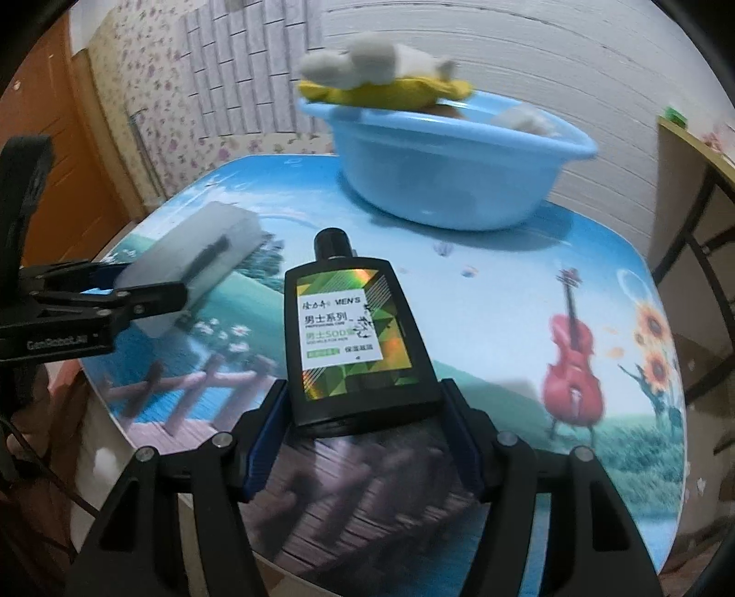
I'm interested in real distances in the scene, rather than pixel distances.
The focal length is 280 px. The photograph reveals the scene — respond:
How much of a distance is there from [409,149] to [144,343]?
0.678 ft

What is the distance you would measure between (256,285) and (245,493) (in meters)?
0.14

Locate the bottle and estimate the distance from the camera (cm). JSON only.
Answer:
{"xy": [353, 340], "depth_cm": 11.0}

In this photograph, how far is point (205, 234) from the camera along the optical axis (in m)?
0.17

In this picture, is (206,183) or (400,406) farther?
(206,183)

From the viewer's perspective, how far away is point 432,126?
0.356ft

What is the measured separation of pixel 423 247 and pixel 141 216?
205.3 cm

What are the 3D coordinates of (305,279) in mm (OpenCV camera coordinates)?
(-28, -14, 130)

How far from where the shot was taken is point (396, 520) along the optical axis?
0.09 meters

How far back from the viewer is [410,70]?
113 mm

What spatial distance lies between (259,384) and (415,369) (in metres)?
0.08

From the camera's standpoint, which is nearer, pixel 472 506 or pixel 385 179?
pixel 472 506

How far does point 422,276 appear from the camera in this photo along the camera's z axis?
0.566 ft

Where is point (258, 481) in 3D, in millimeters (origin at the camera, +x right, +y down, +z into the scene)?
(-31, 51, 68)

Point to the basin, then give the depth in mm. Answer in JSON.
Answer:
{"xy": [440, 179], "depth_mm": 152}

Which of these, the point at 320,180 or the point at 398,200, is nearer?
the point at 398,200

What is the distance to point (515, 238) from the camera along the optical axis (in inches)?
7.84

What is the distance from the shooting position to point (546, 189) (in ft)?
0.54

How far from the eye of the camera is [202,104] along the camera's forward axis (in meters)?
0.72
